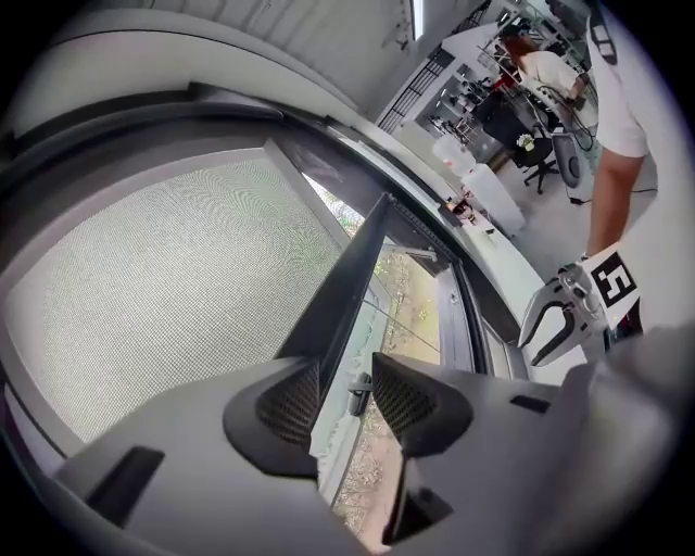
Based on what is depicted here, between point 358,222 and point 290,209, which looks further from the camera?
point 358,222

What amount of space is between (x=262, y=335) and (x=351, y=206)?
472 millimetres

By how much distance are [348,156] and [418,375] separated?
0.547m

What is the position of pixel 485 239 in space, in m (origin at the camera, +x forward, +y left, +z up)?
(1.278, -1.368, 0.355)

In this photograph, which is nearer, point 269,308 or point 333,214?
point 269,308

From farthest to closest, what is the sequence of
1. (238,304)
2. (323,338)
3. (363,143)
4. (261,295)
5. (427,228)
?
(363,143) > (427,228) > (261,295) > (238,304) > (323,338)

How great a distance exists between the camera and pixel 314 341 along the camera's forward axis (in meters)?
0.118

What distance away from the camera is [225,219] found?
0.303 m

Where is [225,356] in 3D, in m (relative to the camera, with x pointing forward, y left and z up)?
(0.230, 0.207, -0.140)

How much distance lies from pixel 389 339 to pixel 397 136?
3.012 m

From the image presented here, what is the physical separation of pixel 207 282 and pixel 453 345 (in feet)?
1.738

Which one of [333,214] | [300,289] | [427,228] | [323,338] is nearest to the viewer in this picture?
[323,338]

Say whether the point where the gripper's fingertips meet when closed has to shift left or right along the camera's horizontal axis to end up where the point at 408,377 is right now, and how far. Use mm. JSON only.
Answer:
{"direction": "right", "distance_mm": 25}

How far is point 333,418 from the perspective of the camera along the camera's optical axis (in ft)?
1.086

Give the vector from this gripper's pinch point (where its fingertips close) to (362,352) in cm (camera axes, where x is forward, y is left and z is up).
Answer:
(38.3, -4.8, -19.1)

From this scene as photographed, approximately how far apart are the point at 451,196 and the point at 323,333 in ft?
9.898

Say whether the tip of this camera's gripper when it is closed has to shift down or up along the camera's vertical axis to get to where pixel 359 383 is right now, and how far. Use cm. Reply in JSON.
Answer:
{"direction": "down", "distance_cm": 24.7}

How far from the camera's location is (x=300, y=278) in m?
0.416

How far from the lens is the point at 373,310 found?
24.59 inches

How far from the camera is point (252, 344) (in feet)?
0.899

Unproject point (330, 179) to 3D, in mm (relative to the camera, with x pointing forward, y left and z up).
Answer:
(491, 46, 316)

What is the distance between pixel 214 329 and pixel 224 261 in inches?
5.24

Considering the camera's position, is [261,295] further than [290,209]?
No

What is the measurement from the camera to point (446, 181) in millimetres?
2222

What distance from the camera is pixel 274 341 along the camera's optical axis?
309mm

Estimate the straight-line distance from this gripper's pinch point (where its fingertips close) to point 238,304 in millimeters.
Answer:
272

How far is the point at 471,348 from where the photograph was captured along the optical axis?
26.1 centimetres
